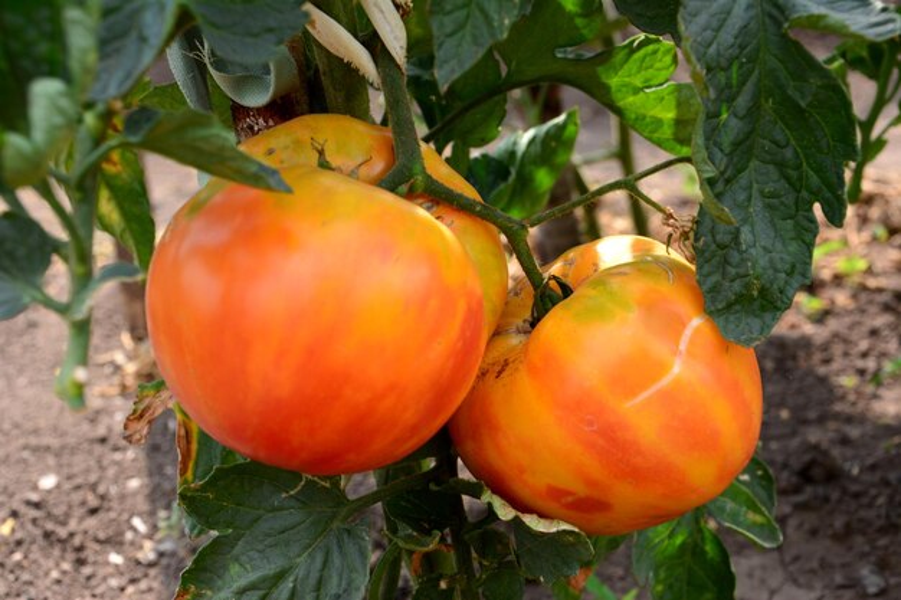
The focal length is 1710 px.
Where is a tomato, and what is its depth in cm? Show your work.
Location: (320, 310)
Edge pixels: (147, 318), (504, 292)
Apparent size = sqrt((504 - 147)**2 + (318 - 292)**2) = 358 px
Real size ~ 10.3 cm
Depth = focal length * real size / apparent size = 1710 * 10.3 / 358 = 49.2 cm
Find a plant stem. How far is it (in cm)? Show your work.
Location: (433, 186)
Edge pixels: (376, 59), (540, 287)
Apparent size = sqrt((540 - 376)**2 + (287 - 59)**2) = 281 px
Real size ~ 9.1 cm
Depth = focal length * real size / apparent size = 1710 * 9.1 / 281 = 55.4 cm
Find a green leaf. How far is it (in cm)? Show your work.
Location: (199, 146)
Edge pixels: (128, 115), (290, 190)
Apparent size = sqrt((290 - 128)**2 + (190 - 115)**2) = 179 px
Real size ~ 4.7 cm
Depth = focal length * real size / apparent size = 1710 * 4.7 / 179 = 44.9 cm
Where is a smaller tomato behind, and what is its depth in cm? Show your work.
Location: (612, 394)
Edge pixels: (485, 481), (713, 325)
Apparent size = sqrt((713 - 485)**2 + (481 - 325)**2) = 276 px
Real size ~ 8.9 cm
Depth = focal length * real size / apparent size = 1710 * 8.9 / 276 = 55.1 cm
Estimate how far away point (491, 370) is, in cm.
56.6
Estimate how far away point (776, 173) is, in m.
0.555
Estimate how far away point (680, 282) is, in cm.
56.8
